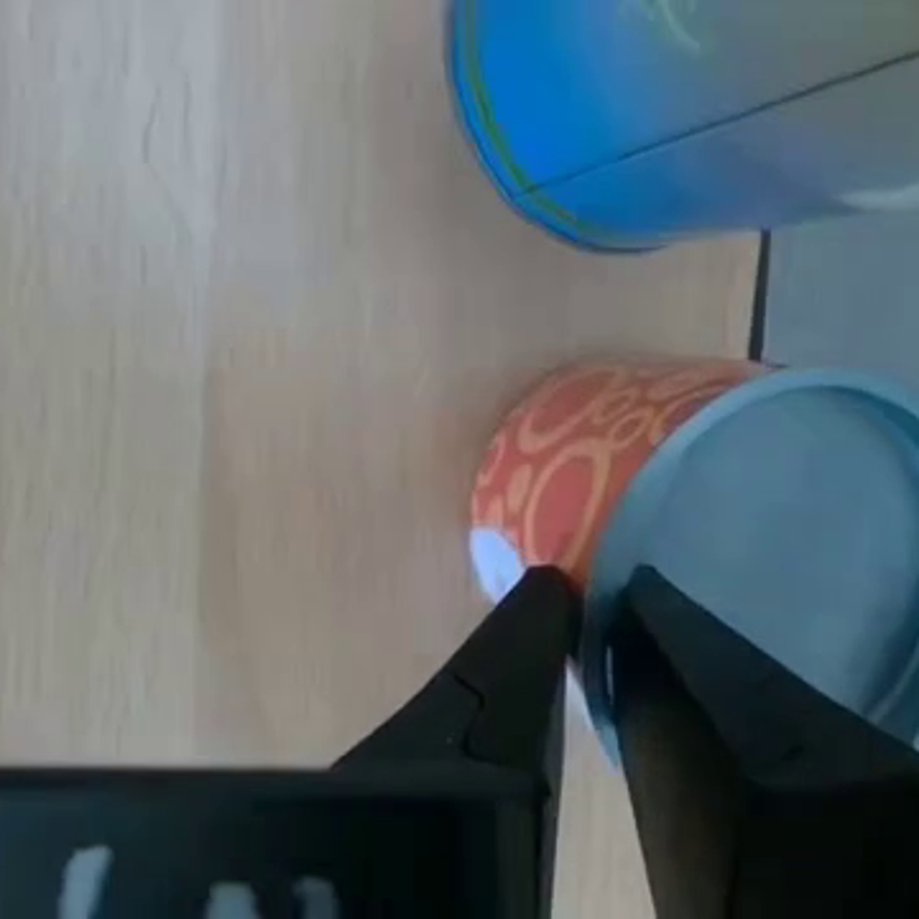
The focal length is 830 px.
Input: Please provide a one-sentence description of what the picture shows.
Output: A black gripper holds the rim of an orange-red patterned cup, with a blue cylindrical container nearby on a light wooden surface.
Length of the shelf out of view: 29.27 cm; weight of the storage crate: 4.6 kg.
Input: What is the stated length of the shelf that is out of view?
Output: 29.27 cm
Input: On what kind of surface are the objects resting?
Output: A light wood-grain surface.
Input: Compared with the jaws, is the blue can @ (751, 116) on the left or the right?
Output: Right
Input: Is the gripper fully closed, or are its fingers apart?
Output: The fingers are slightly apart, with the rim of a cup between them.
